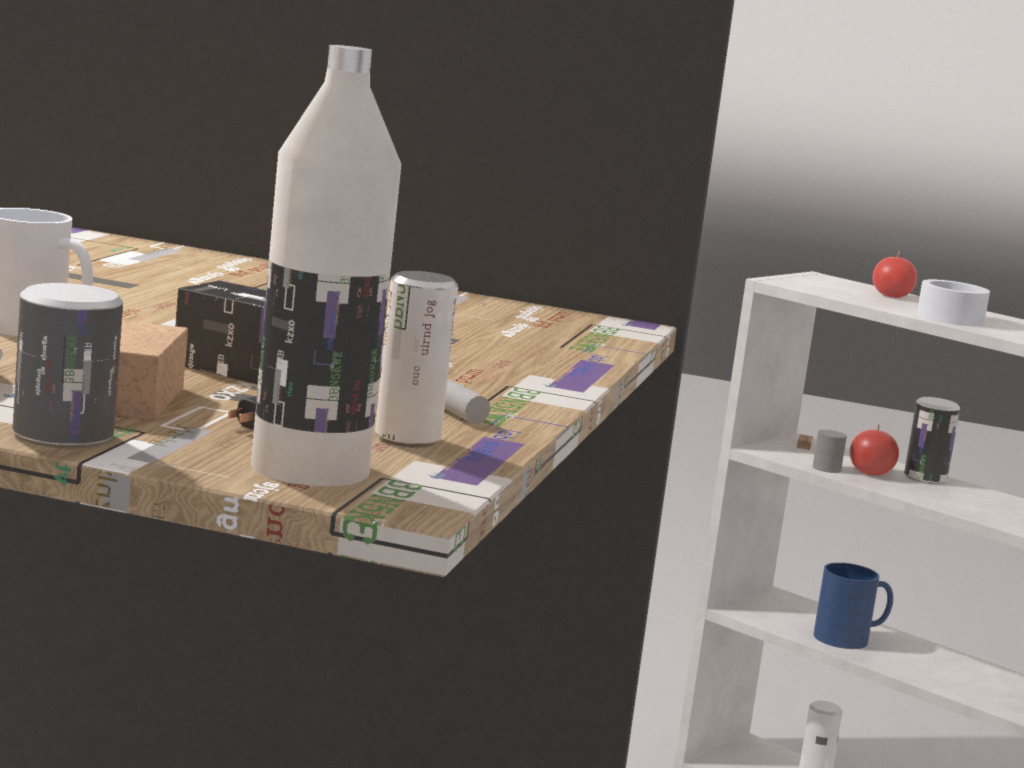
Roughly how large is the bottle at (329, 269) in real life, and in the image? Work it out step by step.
Real size ≈ 31.4 cm
Endpoints: (310, 485), (349, 46)
Apparent size = √((349 − 310)² + (485 − 46)²) = 441 px
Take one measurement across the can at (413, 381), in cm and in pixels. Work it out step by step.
Real size ≈ 13.8 cm
Endpoints: (407, 446), (425, 272)
Apparent size = √((425 − 407)² + (446 − 272)²) = 175 px
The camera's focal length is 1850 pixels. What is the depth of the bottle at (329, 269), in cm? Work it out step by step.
Distance = focal length × real size ÷ apparent size = 1850 × 31.4 ÷ 441 = 131.7 cm
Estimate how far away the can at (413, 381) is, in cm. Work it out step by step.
Distance = focal length × real size ÷ apparent size = 1850 × 13.8 ÷ 175 = 145.9 cm
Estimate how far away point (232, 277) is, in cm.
207.8
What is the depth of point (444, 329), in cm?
145.4
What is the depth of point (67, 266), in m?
1.705
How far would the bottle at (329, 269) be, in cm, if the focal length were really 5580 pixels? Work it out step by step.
Distance = focal length × real size ÷ apparent size = 5580 × 31.4 ÷ 441 = 397.3 cm
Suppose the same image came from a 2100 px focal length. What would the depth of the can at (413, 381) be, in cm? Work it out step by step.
Distance = focal length × real size ÷ apparent size = 2100 × 13.8 ÷ 175 = 165.6 cm
